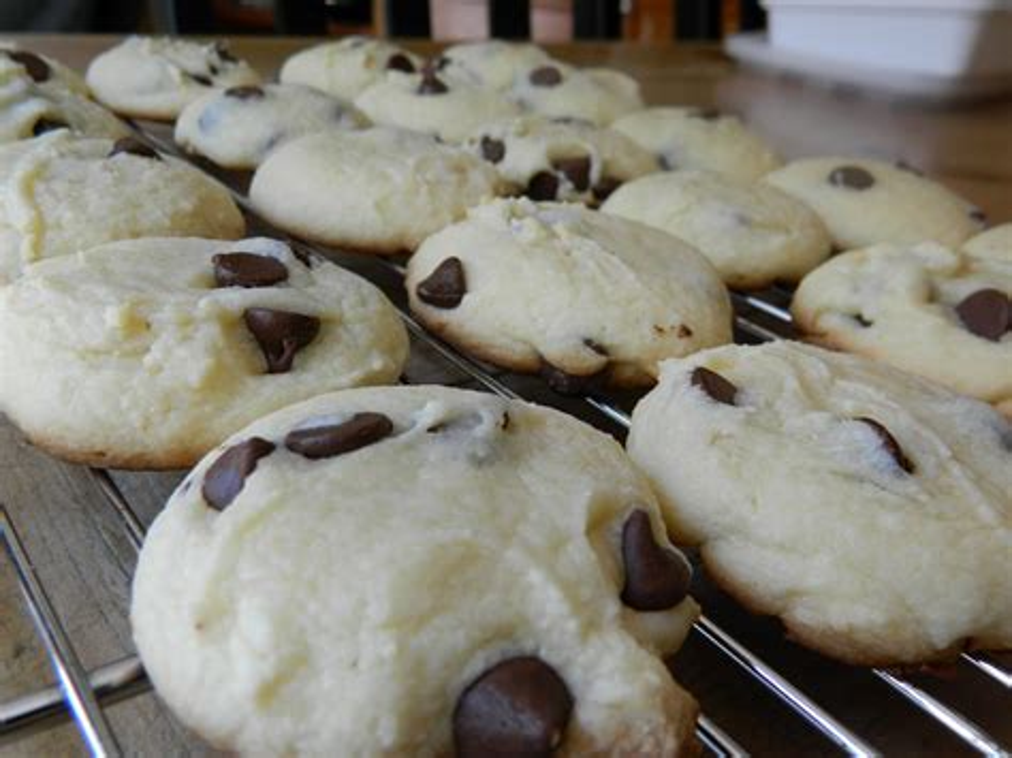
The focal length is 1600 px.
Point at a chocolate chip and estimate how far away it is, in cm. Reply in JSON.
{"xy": [340, 436], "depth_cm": 19.7}
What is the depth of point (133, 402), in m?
0.23
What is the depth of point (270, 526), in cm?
18.8
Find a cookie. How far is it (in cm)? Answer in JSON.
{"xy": [568, 293], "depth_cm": 26.2}
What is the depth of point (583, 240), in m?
0.27
